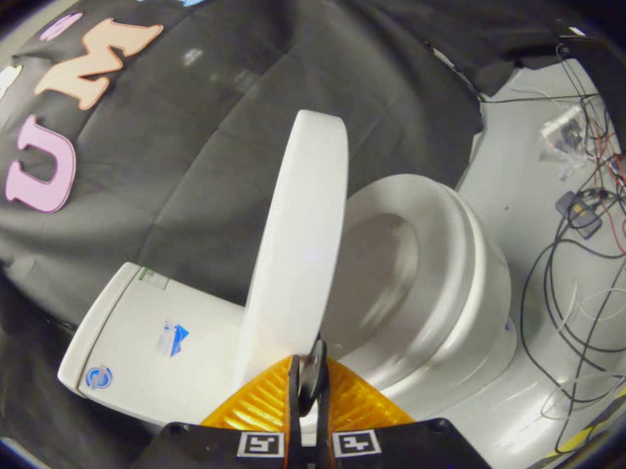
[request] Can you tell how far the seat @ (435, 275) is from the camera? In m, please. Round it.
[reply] 0.19 m
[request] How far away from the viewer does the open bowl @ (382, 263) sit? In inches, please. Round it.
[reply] 12 in
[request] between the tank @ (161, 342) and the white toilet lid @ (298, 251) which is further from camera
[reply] the tank
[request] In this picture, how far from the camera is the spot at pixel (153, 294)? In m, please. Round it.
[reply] 0.43 m
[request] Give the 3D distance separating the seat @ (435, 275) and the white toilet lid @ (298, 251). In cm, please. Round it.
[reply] 13 cm
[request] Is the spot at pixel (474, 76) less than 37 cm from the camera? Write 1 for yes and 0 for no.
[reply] 0
